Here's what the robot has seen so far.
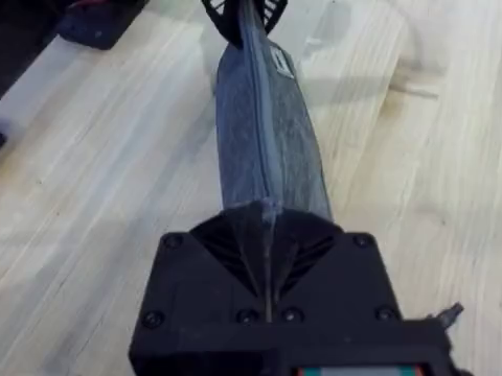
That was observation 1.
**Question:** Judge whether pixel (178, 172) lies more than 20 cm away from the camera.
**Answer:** yes

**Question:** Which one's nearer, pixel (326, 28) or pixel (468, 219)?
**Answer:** pixel (468, 219)

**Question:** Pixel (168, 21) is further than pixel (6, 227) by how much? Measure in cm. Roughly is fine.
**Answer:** 9

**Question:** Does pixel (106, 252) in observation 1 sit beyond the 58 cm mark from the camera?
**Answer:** no

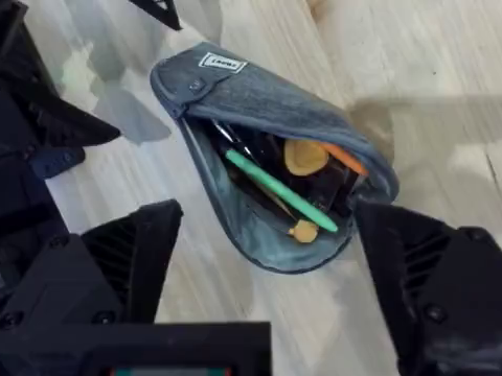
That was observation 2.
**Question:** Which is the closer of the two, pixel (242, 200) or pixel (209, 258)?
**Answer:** pixel (242, 200)

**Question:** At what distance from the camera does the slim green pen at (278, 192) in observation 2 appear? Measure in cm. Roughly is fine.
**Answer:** 32

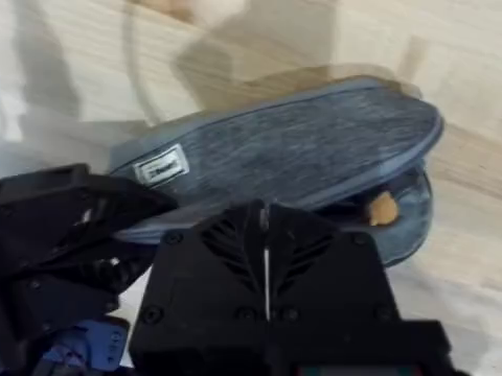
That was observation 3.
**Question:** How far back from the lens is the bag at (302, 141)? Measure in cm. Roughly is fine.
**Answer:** 23

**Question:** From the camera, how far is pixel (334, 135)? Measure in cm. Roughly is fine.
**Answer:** 22

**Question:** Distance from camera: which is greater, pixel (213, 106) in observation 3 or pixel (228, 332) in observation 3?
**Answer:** pixel (213, 106) in observation 3

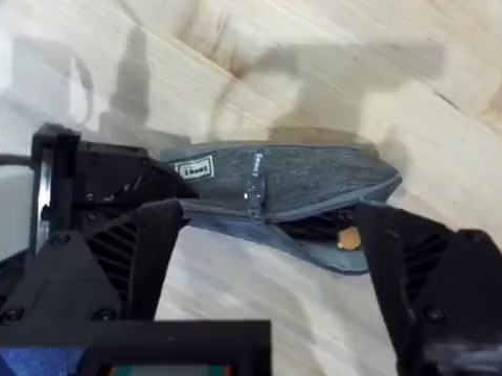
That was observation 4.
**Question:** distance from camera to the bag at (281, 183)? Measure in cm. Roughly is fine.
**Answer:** 32

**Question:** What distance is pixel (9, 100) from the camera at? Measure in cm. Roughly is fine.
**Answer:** 40

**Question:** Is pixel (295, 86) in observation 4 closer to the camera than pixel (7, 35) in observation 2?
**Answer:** no

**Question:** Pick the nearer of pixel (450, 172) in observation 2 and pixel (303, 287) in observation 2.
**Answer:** pixel (450, 172) in observation 2

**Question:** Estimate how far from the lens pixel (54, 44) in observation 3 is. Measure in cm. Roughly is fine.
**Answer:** 26

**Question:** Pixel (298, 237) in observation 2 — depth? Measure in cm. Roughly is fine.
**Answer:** 32

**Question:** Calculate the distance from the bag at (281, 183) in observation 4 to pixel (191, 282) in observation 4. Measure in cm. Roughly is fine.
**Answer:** 18

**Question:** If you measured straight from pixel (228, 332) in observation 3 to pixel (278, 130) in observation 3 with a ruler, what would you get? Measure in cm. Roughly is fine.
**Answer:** 15

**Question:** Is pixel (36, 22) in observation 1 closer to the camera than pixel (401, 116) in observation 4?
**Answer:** no

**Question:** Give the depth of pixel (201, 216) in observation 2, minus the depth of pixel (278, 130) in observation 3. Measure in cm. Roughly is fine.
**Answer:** 18

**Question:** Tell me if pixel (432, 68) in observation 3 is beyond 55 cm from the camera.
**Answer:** no

